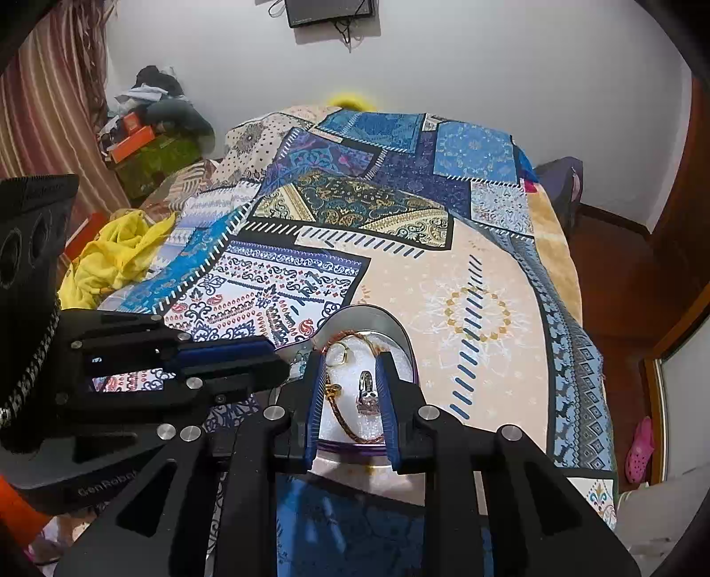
(1) Find the depth of the surface at (297, 485). Use a full sentence.
Solution: Relative to the camera, the surface at (297, 485) sits at a depth of 13.1 cm.
(2) Which sits closer to the camera, the surface at (201, 235) or the small silver charm at (367, 393), in this frame? Use a full sentence.
Solution: Comparing the surface at (201, 235) and the small silver charm at (367, 393), the smaller distance from the camera belongs to the small silver charm at (367, 393).
(3) For this image, is the yellow cloth at (111, 262) less than 30 cm away from the camera?
Solution: No
(4) How far is the surface at (217, 343) from me, looking through this camera? Use a full sentence.
Solution: From the lens, the surface at (217, 343) is about 12.1 cm away.
